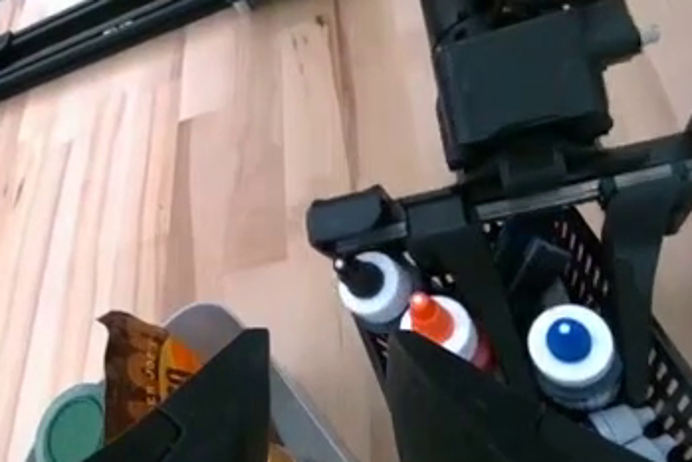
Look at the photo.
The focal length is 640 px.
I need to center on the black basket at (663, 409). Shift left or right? Right.
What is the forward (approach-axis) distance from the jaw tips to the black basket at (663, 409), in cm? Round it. Approximately 11 centimetres.
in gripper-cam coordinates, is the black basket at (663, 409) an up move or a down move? Down.
